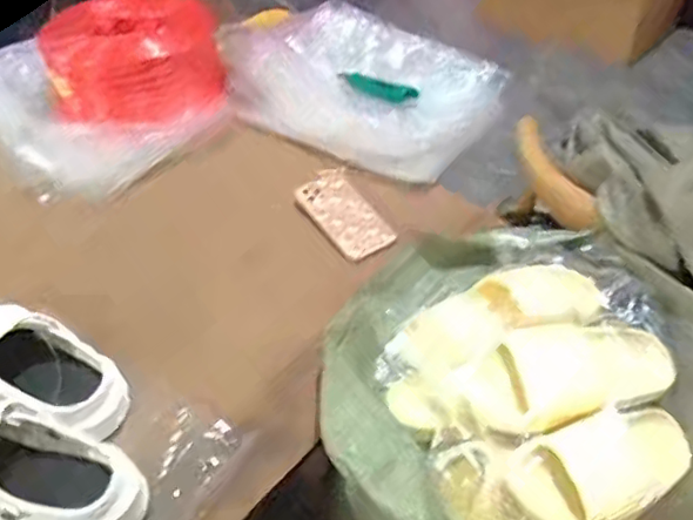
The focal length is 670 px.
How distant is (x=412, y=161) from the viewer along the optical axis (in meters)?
0.95

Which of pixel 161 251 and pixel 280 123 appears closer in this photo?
pixel 161 251

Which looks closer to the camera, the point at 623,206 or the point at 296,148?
the point at 623,206

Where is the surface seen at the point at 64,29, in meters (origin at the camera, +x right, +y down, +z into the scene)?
(-0.448, -0.365, 1.065)

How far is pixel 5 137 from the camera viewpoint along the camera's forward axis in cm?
104.9

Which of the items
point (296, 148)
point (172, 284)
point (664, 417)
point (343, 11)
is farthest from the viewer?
point (343, 11)

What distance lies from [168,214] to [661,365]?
682 mm

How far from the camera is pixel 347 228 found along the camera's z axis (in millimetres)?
915

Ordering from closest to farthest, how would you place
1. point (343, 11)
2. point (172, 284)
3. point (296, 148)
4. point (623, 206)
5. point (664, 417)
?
1. point (664, 417)
2. point (623, 206)
3. point (172, 284)
4. point (296, 148)
5. point (343, 11)

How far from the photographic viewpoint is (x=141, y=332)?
89.3 centimetres

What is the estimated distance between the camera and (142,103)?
1093 mm

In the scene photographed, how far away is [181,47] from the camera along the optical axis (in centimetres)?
105.1

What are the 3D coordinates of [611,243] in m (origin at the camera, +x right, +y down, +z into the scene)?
(0.326, -0.020, 0.826)

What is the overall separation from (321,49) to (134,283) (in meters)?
0.52

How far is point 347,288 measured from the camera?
0.85m

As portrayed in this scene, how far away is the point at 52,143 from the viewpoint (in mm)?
1031

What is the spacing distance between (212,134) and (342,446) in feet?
1.96

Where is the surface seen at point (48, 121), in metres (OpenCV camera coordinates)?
(-0.473, -0.220, 1.067)

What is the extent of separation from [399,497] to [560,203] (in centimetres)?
47.4

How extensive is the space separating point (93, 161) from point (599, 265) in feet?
2.40

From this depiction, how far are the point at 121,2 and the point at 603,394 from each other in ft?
3.04

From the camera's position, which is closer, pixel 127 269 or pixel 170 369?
pixel 170 369

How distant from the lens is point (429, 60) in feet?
3.64
